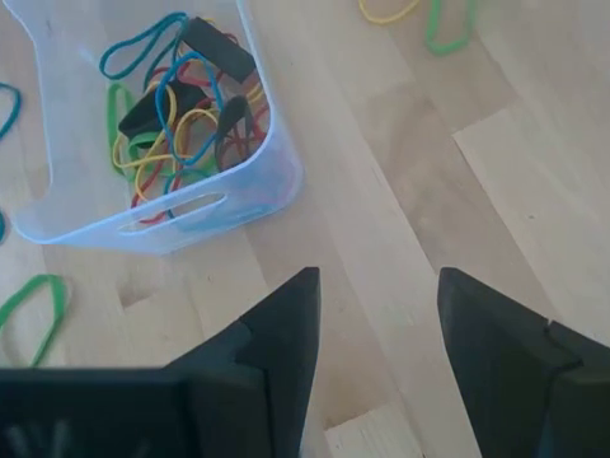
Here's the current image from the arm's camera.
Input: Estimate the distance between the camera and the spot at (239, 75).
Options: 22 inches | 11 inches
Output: 11 inches
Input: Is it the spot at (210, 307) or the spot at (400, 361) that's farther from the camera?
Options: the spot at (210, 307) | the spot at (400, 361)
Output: the spot at (210, 307)
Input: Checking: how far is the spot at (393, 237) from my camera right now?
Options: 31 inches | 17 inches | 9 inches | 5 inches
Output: 9 inches
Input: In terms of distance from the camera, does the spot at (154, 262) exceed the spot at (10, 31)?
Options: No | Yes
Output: No
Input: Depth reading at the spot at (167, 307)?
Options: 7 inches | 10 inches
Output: 10 inches
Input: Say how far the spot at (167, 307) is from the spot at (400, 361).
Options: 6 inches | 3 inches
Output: 6 inches
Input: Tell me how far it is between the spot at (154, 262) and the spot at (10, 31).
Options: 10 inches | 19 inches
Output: 10 inches
